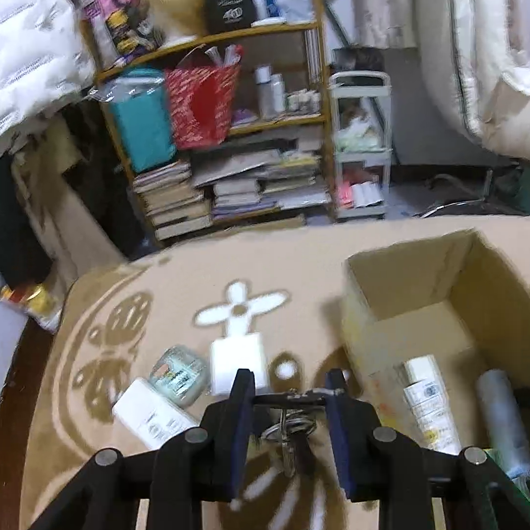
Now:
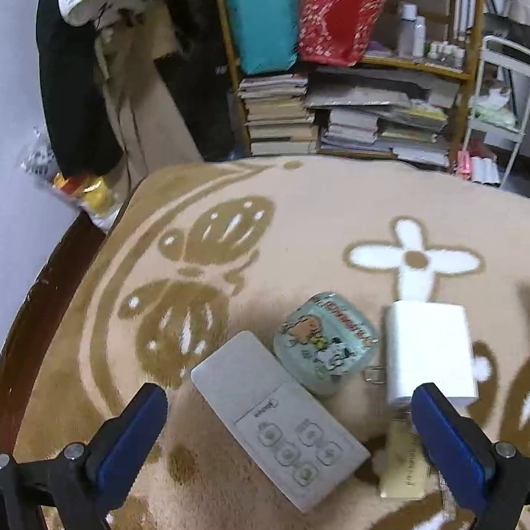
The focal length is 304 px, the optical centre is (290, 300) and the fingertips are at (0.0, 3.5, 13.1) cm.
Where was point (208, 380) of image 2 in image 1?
[121, 410]
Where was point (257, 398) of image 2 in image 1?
[146, 413]
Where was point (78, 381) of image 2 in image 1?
[55, 434]
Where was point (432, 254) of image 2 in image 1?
[252, 302]
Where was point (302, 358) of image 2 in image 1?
[162, 386]
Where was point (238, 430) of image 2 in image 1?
[139, 432]
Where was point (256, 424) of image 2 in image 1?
[147, 427]
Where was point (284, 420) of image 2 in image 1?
[160, 422]
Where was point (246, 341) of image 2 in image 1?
[137, 383]
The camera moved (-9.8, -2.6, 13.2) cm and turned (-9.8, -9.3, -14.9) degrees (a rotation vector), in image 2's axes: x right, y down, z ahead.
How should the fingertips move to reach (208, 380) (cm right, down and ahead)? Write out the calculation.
Match in image 1: (121, 410)
Lens distortion: too large to triangulate
Depth by eye ≈ 17.4 cm
Right of the camera ≈ -4.9 cm
Down from the camera ≈ 4.9 cm
From the fingertips = (right, down, depth) - fingertips = (-4.9, 4.9, 17.4) - (0.0, 3.5, 13.1) = (-4.9, 1.4, 4.3) cm
Between the fingers? no
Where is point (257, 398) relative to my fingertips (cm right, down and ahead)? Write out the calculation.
Match in image 1: (146, 413)
Lens distortion: too large to triangulate
Depth by eye ≈ 16.6 cm
Right of the camera ≈ -1.9 cm
Down from the camera ≈ 5.6 cm
From the fingertips = (right, down, depth) - fingertips = (-1.9, 5.6, 16.6) - (0.0, 3.5, 13.1) = (-1.9, 2.1, 3.5) cm
Between the fingers? no
